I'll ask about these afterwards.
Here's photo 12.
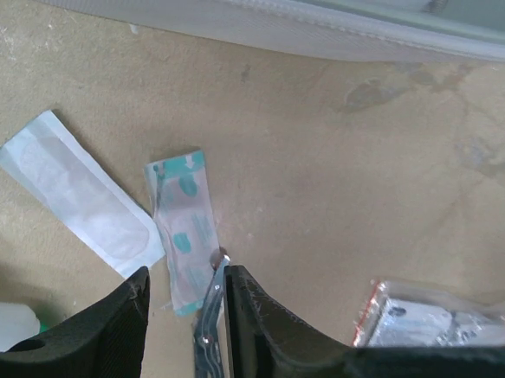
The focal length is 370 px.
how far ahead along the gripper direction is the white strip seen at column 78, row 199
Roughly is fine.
0.04 metres.
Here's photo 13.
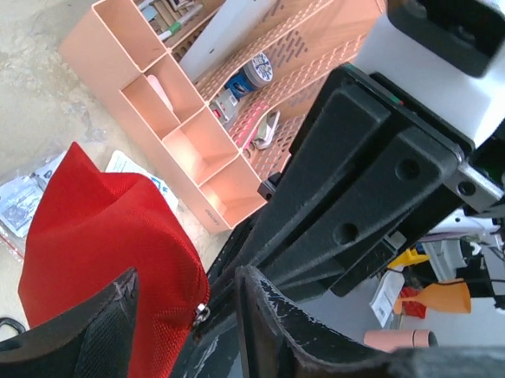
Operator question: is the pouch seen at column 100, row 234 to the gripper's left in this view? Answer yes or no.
Yes.
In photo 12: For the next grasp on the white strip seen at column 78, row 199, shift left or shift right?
Left.
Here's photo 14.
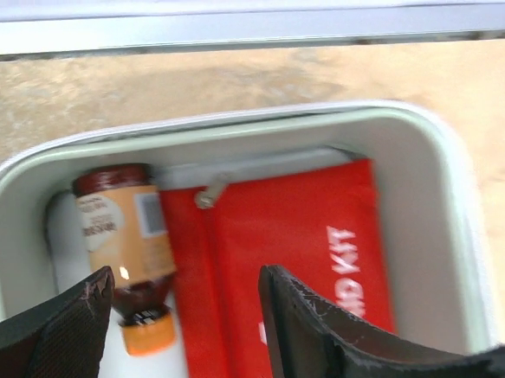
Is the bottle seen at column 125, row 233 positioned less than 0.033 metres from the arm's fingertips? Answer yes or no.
No.
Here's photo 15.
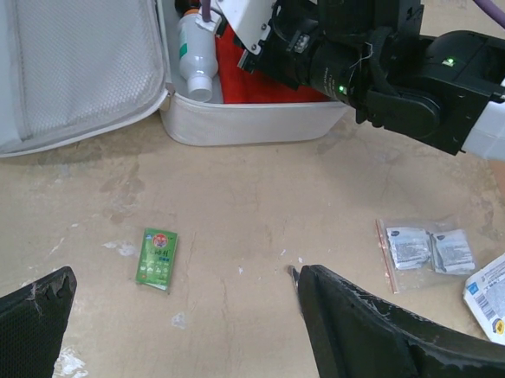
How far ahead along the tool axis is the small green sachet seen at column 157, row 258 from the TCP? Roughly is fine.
0.14 metres.
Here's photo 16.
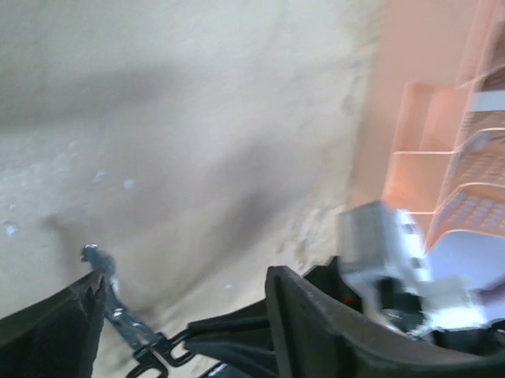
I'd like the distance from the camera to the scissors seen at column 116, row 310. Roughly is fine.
0.25 metres.
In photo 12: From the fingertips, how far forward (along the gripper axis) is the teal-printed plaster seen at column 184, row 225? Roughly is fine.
0.04 metres.
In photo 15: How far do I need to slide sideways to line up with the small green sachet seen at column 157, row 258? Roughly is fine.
0.05 metres left.
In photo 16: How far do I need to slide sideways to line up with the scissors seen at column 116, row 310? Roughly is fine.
0.06 metres left.
